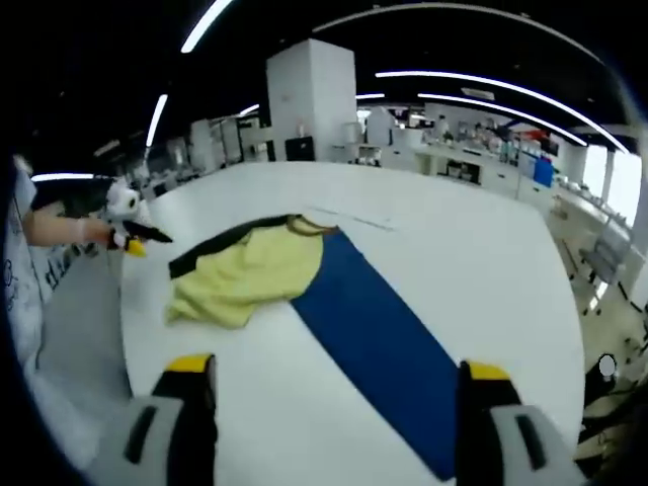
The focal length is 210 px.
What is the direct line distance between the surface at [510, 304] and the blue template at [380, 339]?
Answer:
Approximately 233 millimeters.
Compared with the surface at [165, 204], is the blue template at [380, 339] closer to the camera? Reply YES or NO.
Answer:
YES.
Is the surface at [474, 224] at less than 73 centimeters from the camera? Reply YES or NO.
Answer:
YES.
